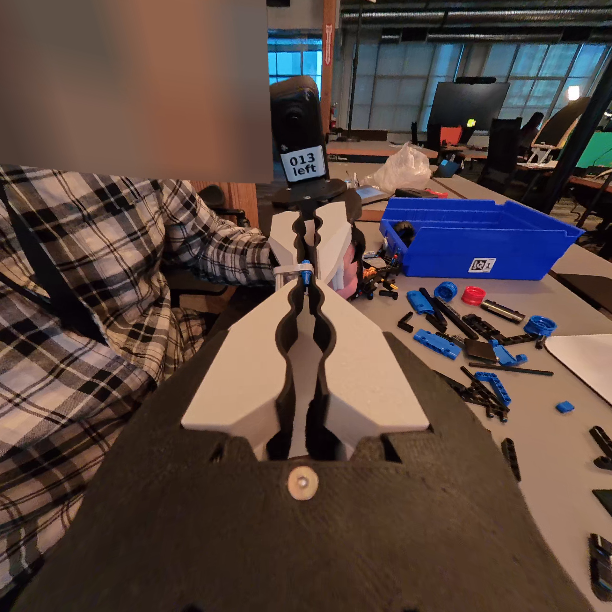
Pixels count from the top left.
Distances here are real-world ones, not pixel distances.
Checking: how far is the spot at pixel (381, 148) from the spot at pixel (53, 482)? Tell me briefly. About 2.16 metres.
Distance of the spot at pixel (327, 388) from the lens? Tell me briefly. That's 0.07 metres.
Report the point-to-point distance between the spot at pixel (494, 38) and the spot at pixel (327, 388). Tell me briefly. approx 7.97 metres
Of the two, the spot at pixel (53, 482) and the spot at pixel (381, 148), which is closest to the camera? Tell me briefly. The spot at pixel (53, 482) is closer.
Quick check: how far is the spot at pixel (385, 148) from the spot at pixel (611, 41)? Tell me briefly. The distance is about 7.26 metres.
